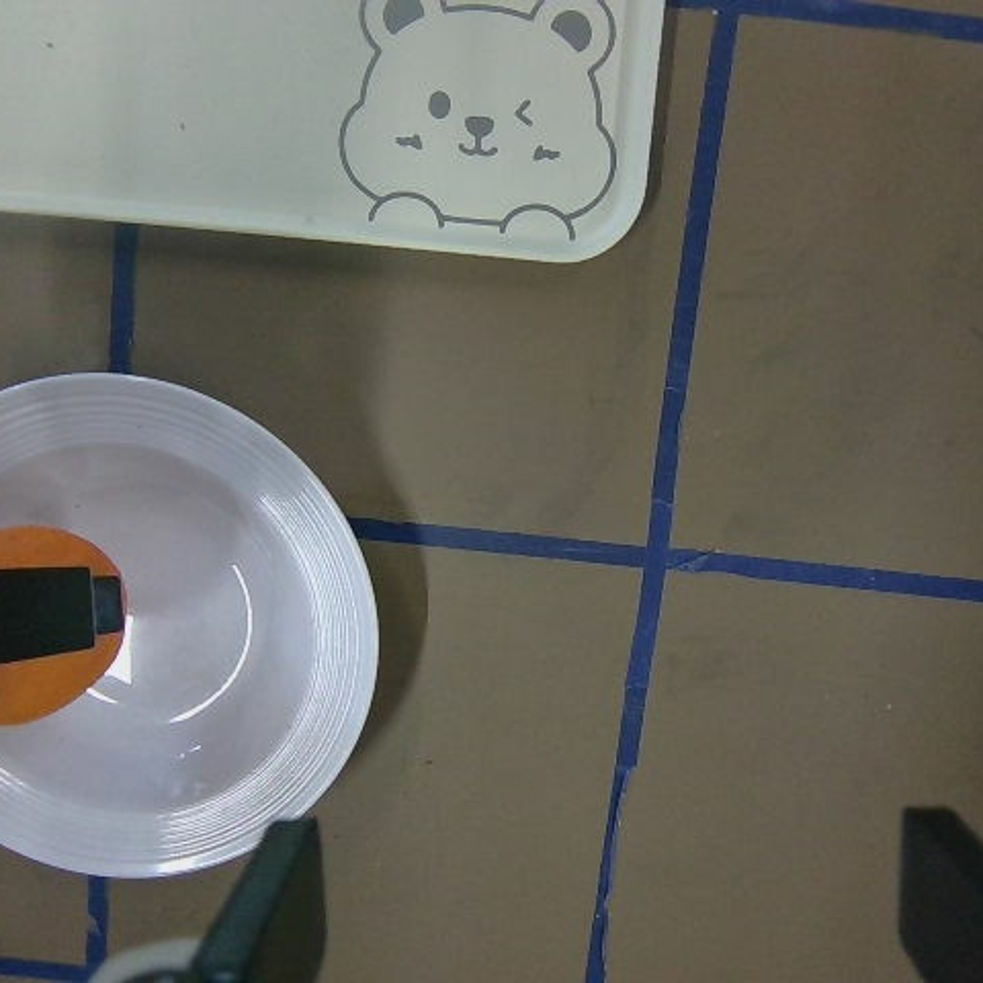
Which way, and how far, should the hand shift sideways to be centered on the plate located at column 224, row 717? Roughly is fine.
Left by 15 cm
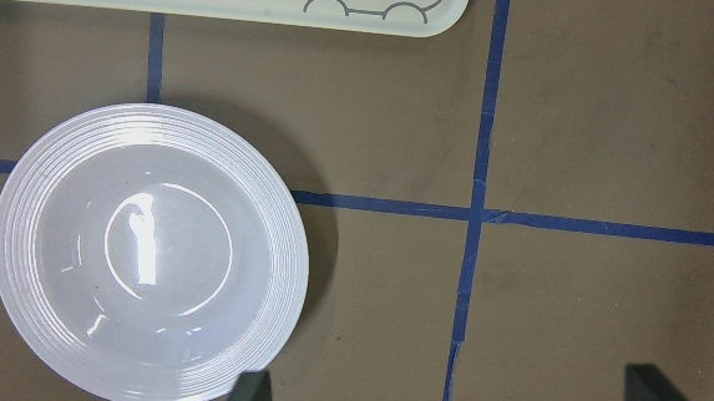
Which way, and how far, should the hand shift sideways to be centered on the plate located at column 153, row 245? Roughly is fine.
Left by 20 cm
